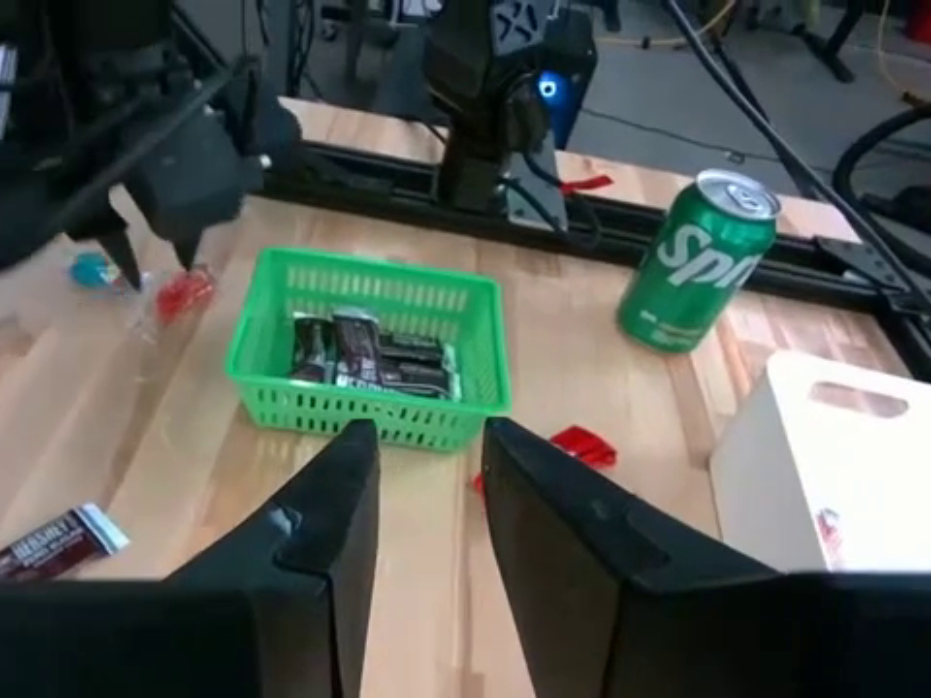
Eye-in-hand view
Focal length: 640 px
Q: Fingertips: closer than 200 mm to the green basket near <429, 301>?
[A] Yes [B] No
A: B
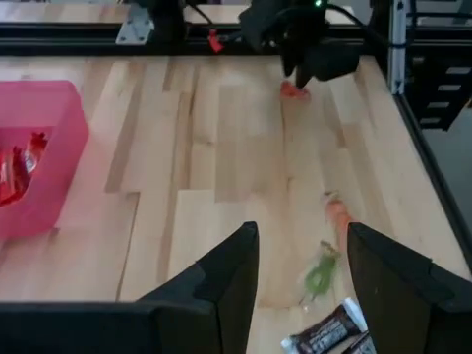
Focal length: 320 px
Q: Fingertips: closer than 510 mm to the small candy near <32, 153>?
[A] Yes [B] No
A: A
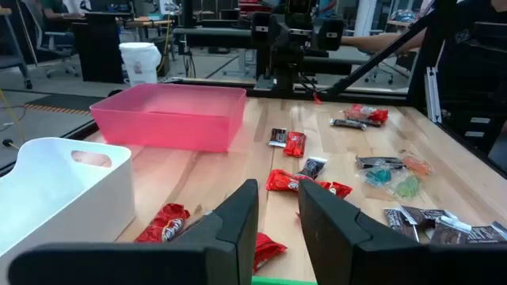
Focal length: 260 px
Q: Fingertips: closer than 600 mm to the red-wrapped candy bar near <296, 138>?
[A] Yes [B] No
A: A
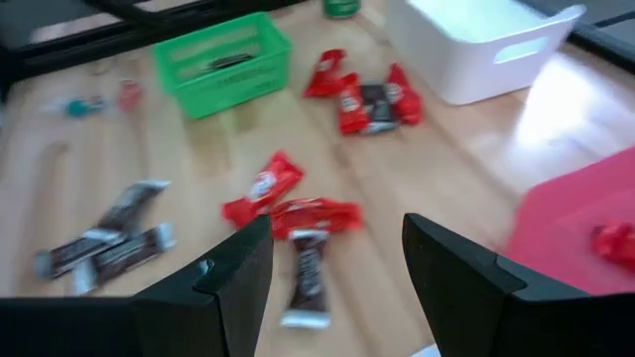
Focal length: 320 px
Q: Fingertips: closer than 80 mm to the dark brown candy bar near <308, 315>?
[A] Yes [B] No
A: B
